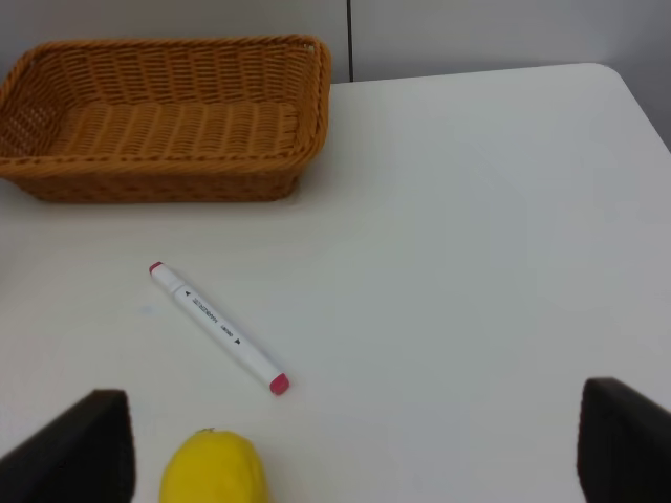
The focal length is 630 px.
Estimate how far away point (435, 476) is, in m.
0.378
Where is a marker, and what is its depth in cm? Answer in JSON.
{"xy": [182, 292], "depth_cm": 45.7}
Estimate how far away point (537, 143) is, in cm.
57.4
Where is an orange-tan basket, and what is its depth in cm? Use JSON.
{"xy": [173, 119], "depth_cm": 61.9}
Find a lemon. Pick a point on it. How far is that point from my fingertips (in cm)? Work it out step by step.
Where the fingertips would meet: at (358, 417), depth ≈ 12.0 cm
Lemon: at (215, 468), depth ≈ 33.6 cm
Forward = object depth - fingertip depth = 33.6 - 12.0 = 21.6 cm
Right of the fingertips ≈ -6.7 cm
Down from the fingertips ≈ 8.2 cm
Distance = √(forward² + right² + down²) = √(21.6² + (-6.7)² + 8.2²) = 24.1 cm
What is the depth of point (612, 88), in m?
0.620
